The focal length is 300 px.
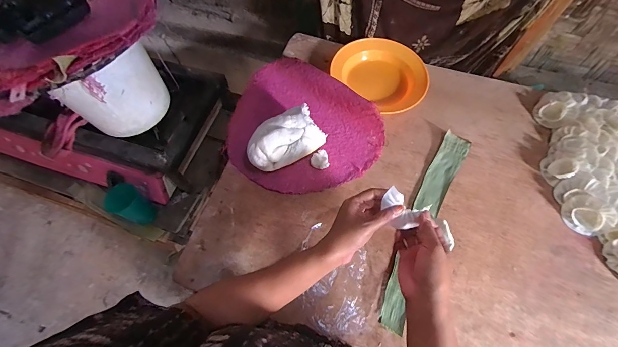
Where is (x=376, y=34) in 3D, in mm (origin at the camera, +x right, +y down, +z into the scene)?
(166, -342, 737)

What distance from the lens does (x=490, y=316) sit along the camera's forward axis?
0.506 metres

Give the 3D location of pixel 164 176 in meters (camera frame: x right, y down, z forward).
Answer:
(-0.373, 0.007, 0.770)

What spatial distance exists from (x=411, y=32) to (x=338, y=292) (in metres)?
0.613

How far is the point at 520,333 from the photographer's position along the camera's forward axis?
49.7cm

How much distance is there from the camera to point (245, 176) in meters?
0.610

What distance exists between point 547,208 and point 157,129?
0.913m

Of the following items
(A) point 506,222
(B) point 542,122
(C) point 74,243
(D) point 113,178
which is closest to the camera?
(A) point 506,222

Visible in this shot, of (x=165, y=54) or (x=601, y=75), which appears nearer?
(x=601, y=75)

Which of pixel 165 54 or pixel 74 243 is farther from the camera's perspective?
pixel 74 243

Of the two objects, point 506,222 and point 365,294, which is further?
point 506,222

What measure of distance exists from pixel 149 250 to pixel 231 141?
115.0 cm

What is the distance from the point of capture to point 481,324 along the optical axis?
500mm

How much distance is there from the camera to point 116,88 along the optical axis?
61.5 centimetres

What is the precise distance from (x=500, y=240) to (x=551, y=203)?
0.139m

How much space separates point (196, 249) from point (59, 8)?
0.477 meters

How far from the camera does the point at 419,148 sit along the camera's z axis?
0.644 m

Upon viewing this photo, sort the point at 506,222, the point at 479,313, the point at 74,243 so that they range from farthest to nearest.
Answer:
the point at 74,243 > the point at 506,222 > the point at 479,313

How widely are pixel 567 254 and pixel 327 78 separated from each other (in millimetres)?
576

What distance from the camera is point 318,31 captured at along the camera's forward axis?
79.0 centimetres

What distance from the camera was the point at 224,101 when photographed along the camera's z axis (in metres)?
0.921

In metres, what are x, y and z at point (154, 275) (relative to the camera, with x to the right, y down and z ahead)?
(-0.743, 0.492, 1.434)

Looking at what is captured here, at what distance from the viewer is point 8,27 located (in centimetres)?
49.7
